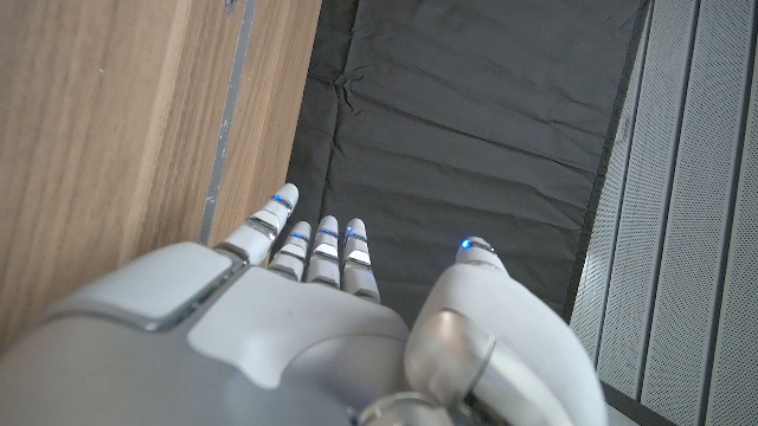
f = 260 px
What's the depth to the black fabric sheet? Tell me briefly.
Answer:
Somewhere near 0.657 m.
